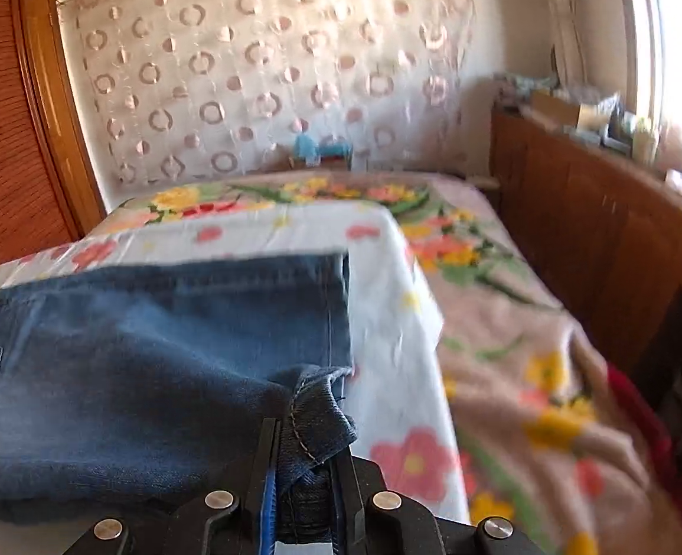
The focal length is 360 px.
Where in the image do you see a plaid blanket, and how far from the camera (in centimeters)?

plaid blanket not found

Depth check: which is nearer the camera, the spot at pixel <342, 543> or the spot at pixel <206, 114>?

the spot at pixel <342, 543>

